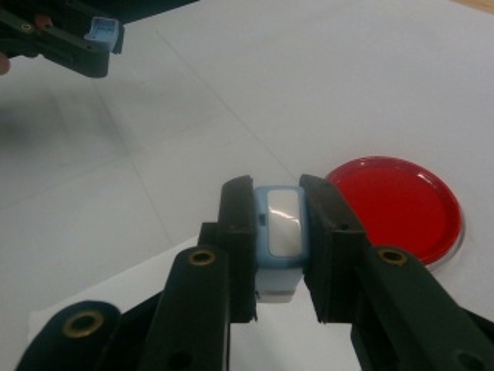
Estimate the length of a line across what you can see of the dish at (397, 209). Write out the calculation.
Actual span ≈ 7.3 cm
Edge pixels: (369, 156), (442, 260)
Span in the image = √((442 − 369)² + (260 − 156)²) = 127 px
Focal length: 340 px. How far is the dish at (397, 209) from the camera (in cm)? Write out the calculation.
Depth = focal length × actual span / span in the image = 340 × 7.3 / 127 = 19.5 cm
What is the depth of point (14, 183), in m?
0.256
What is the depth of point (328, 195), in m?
0.092
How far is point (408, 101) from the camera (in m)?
0.267
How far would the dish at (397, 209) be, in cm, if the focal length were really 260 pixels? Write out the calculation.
Depth = focal length × actual span / span in the image = 260 × 7.3 / 127 = 14.9 cm
